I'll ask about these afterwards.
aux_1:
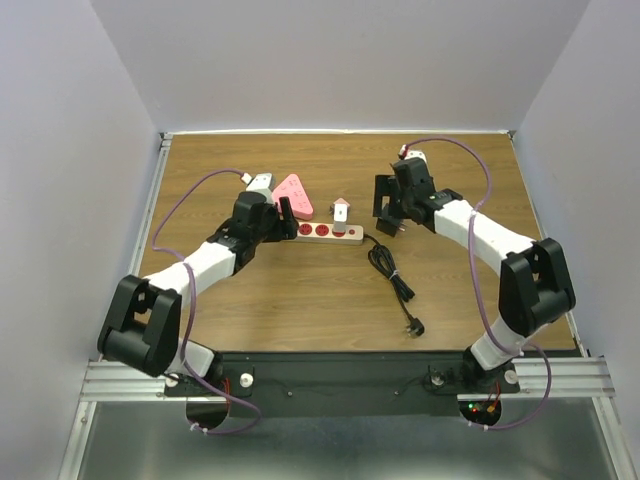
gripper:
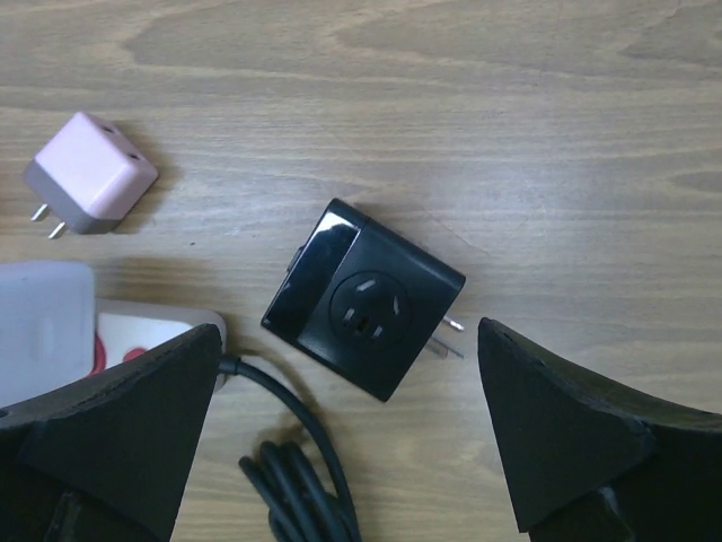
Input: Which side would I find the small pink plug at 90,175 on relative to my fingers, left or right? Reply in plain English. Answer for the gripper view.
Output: From what I can see, left.
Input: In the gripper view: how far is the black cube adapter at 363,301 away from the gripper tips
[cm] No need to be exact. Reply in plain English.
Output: Roughly 3 cm.
